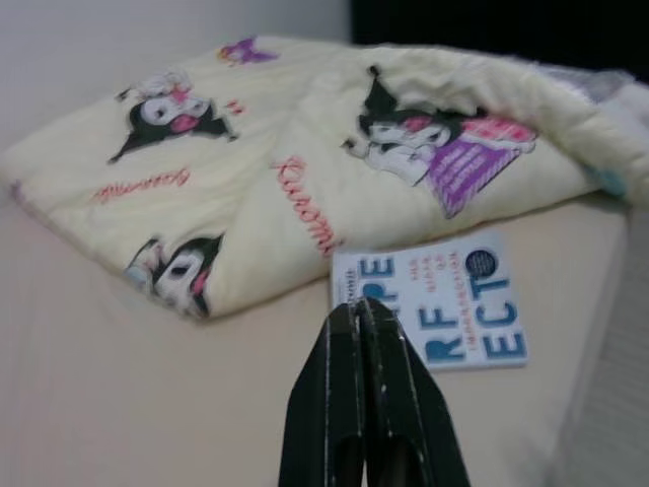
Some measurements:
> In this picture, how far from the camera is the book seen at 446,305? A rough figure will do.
About 465 mm from the camera.
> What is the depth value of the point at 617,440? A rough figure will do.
That's 378 mm.
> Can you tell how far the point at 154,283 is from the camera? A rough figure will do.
The depth is 506 mm.
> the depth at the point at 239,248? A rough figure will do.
I'd say 481 mm.
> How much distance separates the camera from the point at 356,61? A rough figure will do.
Somewhere near 660 mm.
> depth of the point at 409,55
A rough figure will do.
It's about 632 mm away.
